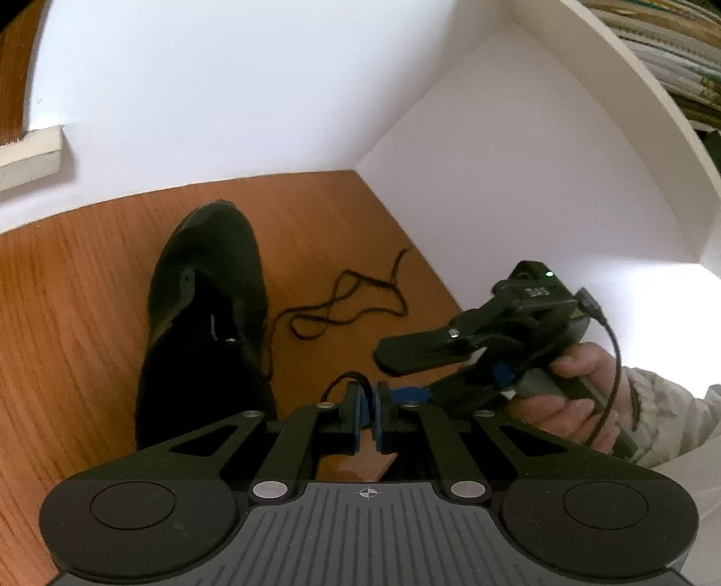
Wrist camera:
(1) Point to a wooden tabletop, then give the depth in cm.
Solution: x=90, y=280, 22.9 centimetres
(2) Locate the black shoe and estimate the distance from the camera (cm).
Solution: x=212, y=289, 24.1 centimetres
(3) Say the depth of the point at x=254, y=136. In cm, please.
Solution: 36.8
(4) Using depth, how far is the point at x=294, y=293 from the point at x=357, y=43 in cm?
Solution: 32.0
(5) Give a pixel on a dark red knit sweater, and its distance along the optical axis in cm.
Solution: Not found
